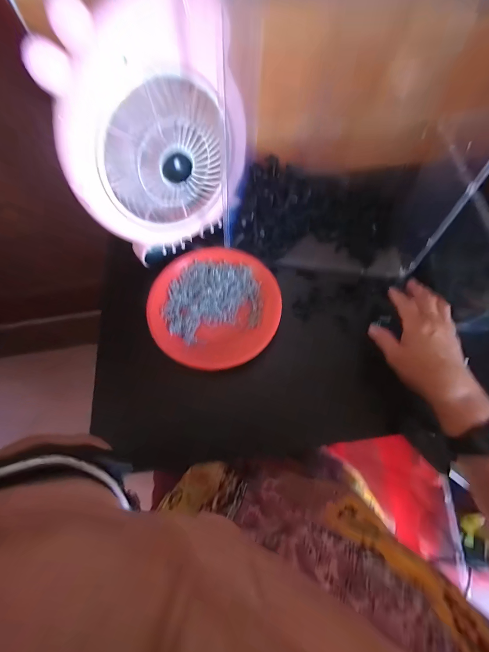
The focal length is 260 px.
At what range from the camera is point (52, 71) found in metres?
0.239

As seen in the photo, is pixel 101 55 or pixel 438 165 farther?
pixel 438 165

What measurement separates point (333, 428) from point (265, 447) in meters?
0.102

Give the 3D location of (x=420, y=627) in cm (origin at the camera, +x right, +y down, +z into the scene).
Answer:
(10.5, 17.9, 15.5)

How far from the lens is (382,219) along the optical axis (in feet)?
1.485

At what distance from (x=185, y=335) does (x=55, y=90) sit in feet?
0.957

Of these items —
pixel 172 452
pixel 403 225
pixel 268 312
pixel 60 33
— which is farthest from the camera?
pixel 172 452

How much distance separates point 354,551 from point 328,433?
18.1cm

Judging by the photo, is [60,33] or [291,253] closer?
[60,33]

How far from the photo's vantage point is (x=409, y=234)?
0.437m

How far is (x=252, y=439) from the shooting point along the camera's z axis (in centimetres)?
37.3

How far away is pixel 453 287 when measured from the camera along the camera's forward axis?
386 mm

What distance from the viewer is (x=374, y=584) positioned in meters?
0.178

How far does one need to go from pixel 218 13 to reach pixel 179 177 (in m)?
0.160

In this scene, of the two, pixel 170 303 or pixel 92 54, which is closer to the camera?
pixel 92 54

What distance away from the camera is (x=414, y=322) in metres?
0.323

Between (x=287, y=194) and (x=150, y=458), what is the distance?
535 mm

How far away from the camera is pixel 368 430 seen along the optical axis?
36.0 centimetres

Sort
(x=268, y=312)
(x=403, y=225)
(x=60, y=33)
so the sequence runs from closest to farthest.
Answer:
1. (x=60, y=33)
2. (x=268, y=312)
3. (x=403, y=225)

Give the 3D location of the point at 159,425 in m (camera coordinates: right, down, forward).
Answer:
(-0.162, 0.189, 0.496)

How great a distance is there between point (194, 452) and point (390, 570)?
42.0 centimetres

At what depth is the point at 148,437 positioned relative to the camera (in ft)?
1.584

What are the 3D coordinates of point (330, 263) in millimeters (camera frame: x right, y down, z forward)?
(148, -107, 449)
